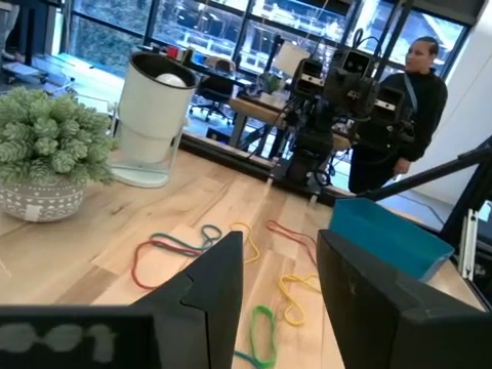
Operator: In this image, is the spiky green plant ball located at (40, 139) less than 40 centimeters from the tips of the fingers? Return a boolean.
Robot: True
